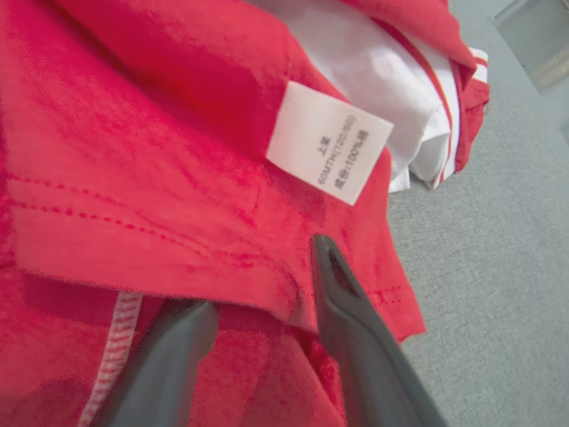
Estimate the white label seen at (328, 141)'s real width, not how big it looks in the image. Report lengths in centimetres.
From the image, the width of the white label seen at (328, 141) is estimated at 3.1 cm.

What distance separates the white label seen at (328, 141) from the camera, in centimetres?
By my estimate, the white label seen at (328, 141) is 10.4 cm from the camera.

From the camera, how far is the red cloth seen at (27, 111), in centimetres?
From the viewpoint of this photo, the red cloth seen at (27, 111) is 8.1 cm away.

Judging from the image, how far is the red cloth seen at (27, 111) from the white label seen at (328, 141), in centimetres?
The straight-line distance between the red cloth seen at (27, 111) and the white label seen at (328, 141) is 7.5 cm.

